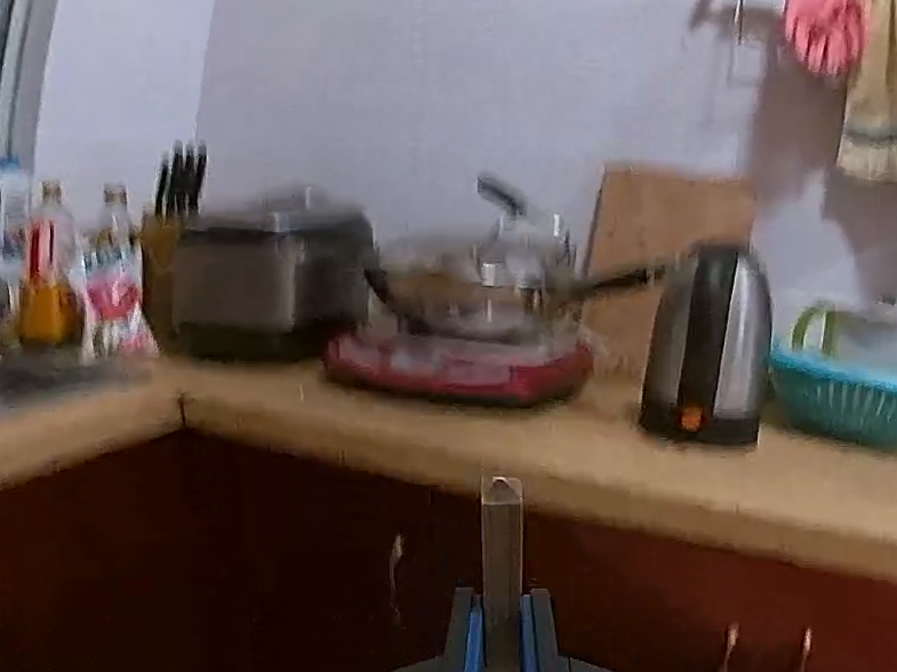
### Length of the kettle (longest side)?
22.1 cm.

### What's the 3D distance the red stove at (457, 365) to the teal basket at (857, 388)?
Estimated: 49.7 cm.

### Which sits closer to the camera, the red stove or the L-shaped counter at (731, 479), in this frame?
Pretty sure it's the L-shaped counter.

